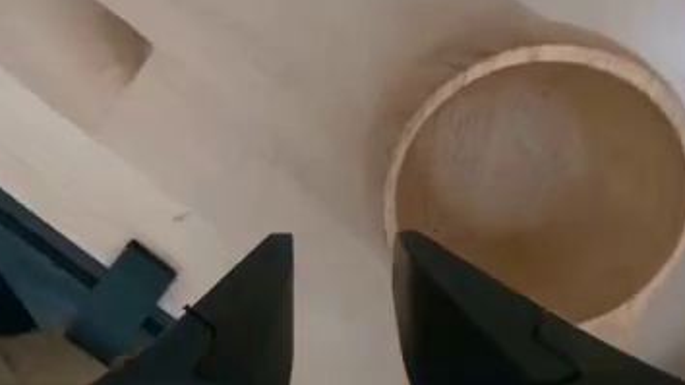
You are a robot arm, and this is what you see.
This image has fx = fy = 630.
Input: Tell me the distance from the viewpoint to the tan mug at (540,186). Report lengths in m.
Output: Somewhere near 0.240m.
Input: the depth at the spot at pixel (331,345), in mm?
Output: It's roughly 270mm from the lens.
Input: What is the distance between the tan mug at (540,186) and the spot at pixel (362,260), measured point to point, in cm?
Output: Somewhere around 7.4cm.
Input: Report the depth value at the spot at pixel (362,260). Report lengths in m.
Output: 0.257m.
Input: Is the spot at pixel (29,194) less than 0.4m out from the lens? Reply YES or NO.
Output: YES
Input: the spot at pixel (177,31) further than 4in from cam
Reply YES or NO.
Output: YES
